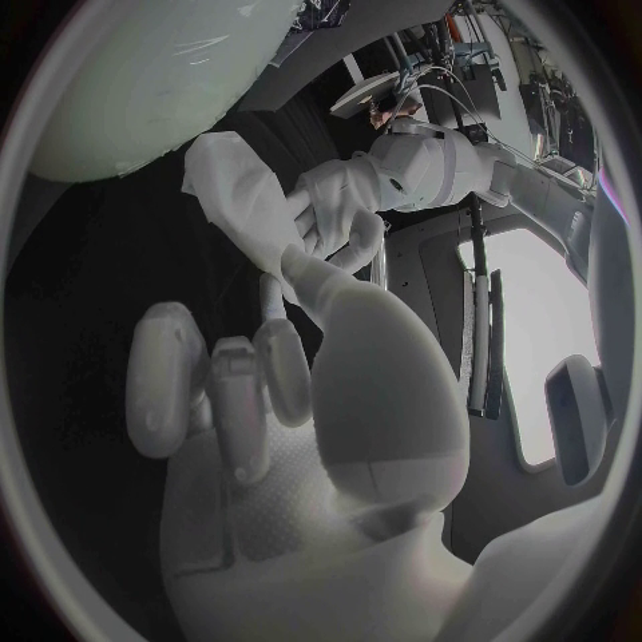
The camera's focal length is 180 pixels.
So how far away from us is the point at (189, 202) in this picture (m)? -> 0.474 m or so.
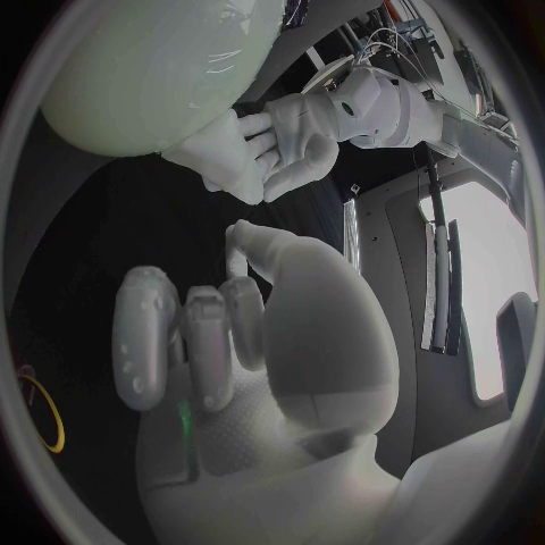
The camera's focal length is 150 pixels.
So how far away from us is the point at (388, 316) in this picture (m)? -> 1.273 m or so.
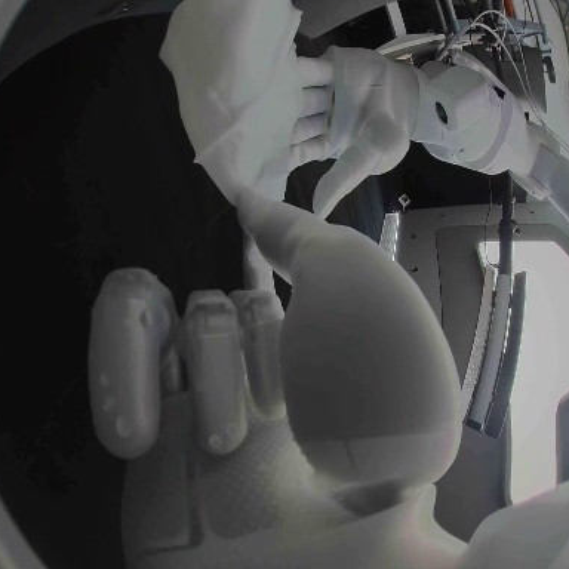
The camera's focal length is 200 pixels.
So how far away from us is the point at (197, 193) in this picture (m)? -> 0.538 m or so.
